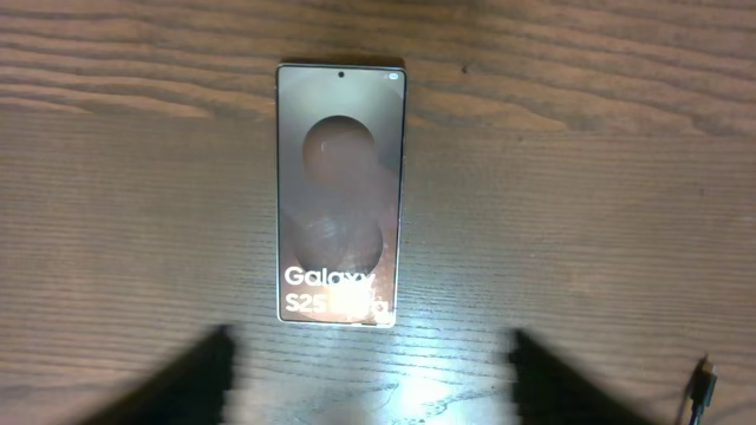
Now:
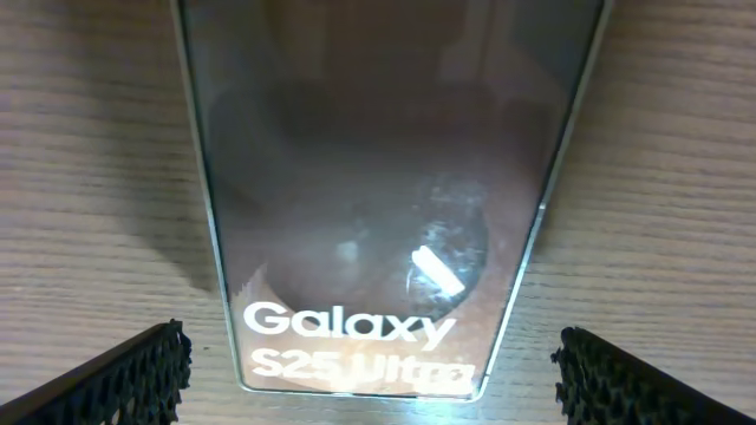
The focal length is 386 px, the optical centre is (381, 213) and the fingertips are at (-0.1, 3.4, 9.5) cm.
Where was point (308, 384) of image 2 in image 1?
[310, 315]
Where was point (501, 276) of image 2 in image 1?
[390, 251]
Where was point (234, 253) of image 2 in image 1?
[283, 239]
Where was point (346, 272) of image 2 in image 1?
[328, 251]
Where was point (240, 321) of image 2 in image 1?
[282, 277]
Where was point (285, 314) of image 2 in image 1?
[302, 273]
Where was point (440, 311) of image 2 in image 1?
[367, 269]
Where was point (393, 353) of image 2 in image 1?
[350, 295]
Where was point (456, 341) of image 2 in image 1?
[377, 287]
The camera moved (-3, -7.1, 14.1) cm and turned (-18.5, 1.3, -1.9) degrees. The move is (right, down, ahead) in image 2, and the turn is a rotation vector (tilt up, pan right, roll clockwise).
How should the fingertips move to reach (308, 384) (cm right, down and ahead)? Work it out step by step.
In image 1: (310, 315)
Lens distortion: small
Corrected for the turn = (310, 315) rotated by (18.5, -1.3, 1.9) degrees = (302, 186)
Disparity in y = 186 − 384 = -198 px
Pixels from centre = 186 − 213 = -27 px
Depth = (focal length × move down − pixels from centre × move ahead) / disparity = (386 × (-7.1) − (-27) × 14.1) / (-198) = (-2740.6 − (-380.7)) / (-198) = -2359.9 / (-198) = 11.9 cm
Right of the camera = (x − centre x) × depth / focal length = (308 − 381) × 11.9 / 386 = -2.3 cm
Down from the camera = (y − centre y) × depth / focal length = (384 − 213) × 11.9 / 386 = 5.3 cm
Offset = (right, down, depth) − fingertips = (-2.3, 5.3, 11.9) − (-0.1, 3.4, 9.5) = (-2.2, 1.9, 2.4) cm
Is that point where the fingertips would close? no
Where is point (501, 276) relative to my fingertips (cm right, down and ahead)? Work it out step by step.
In image 1: (390, 251)
Lens distortion: small
Corrected for the turn = (390, 251) rotated by (18.5, -1.3, 1.9) degrees = (382, 125)
Disparity in y = 125 − 276 = -151 px
Pixels from centre = 125 − 213 = -88 px
Depth = (focal length × move down − pixels from centre × move ahead) / disparity = (386 × (-7.1) − (-88) × 14.1) / (-151) = (-2740.6 − (-1240.8)) / (-151) = -1499.8 / (-151) = 9.9 cm
Right of the camera = (x − centre x) × depth / focal length = (501 − 381) × 9.9 / 386 = 3.1 cm
Down from the camera = (y − centre y) × depth / focal length = (276 − 213) × 9.9 / 386 = 1.6 cm
Offset = (right, down, depth) − fingertips = (3.1, 1.6, 9.9) − (-0.1, 3.4, 9.5) = (3.2, -1.8, 0.4) cm
Is that point where the fingertips would close? maybe
